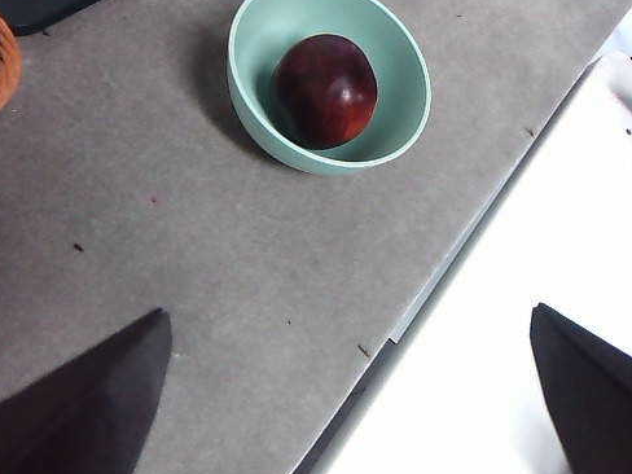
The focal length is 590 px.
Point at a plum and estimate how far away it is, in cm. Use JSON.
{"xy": [324, 86], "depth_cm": 31.8}
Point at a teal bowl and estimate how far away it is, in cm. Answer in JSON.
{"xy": [286, 11], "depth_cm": 35.6}
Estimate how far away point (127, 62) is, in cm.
33.6
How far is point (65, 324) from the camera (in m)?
0.276
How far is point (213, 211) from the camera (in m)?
0.325
